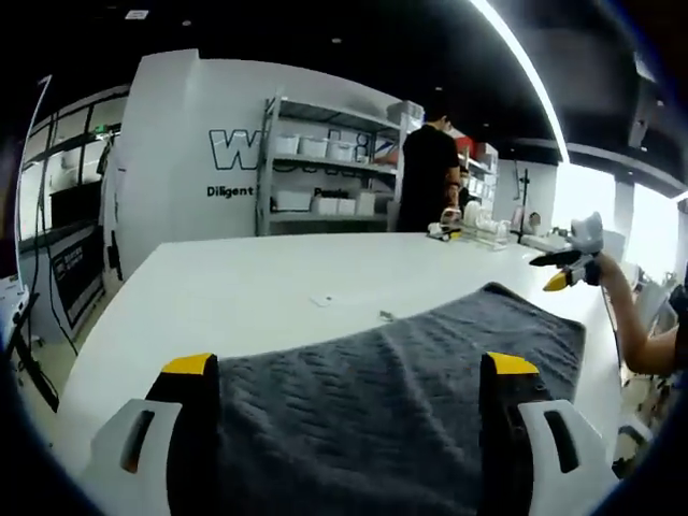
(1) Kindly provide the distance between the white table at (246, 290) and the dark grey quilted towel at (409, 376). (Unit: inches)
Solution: 13.9
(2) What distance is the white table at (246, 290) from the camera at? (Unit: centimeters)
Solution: 43.9
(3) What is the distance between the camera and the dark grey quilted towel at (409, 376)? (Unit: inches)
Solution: 9.6
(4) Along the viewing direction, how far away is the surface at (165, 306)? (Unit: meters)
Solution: 0.321
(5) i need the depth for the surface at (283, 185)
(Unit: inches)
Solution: 97.6
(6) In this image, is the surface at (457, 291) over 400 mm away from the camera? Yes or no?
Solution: yes
